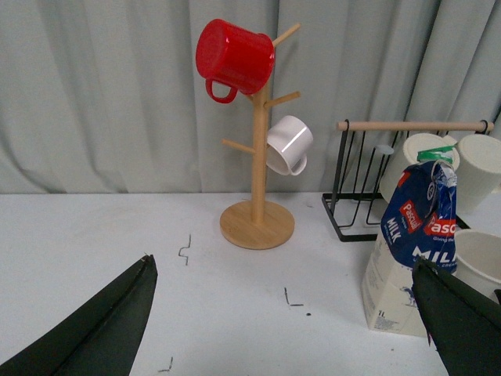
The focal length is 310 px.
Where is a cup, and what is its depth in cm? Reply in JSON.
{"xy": [290, 137], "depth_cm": 47.2}
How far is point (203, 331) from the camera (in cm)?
36.7
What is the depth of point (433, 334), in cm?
9.0
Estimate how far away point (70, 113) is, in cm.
50.0
